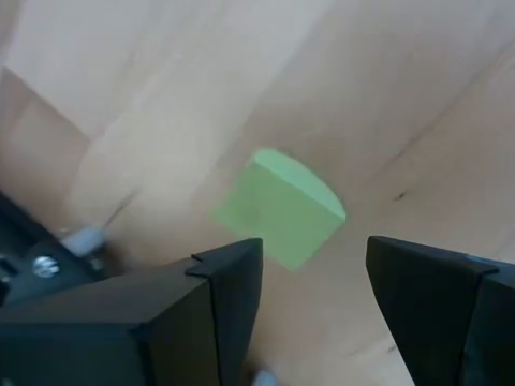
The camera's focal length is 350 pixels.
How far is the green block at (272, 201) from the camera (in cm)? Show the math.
True size: about 3.9 cm
Edges: (240, 179), (326, 238)
Size in pixels = sqrt((326 - 240)^2 + (238 - 179)^2) = 104 px
Depth = focal length * true size / size in pixels = 350 * 3.9 / 104 = 13.1 cm
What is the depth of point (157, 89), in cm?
12.5
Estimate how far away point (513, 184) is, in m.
0.10
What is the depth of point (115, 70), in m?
0.13
